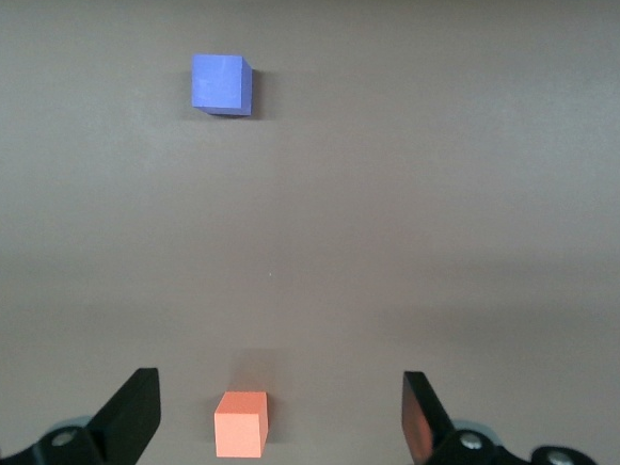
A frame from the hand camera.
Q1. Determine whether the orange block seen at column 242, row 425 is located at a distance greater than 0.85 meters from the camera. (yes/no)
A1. No

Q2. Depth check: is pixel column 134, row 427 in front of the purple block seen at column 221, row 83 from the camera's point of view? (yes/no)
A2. Yes

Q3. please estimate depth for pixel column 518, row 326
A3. About 56.7 centimeters

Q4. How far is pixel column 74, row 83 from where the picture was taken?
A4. About 55.1 centimeters

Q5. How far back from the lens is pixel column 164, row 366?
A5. About 60.2 centimeters

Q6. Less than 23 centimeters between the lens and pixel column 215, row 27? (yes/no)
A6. No

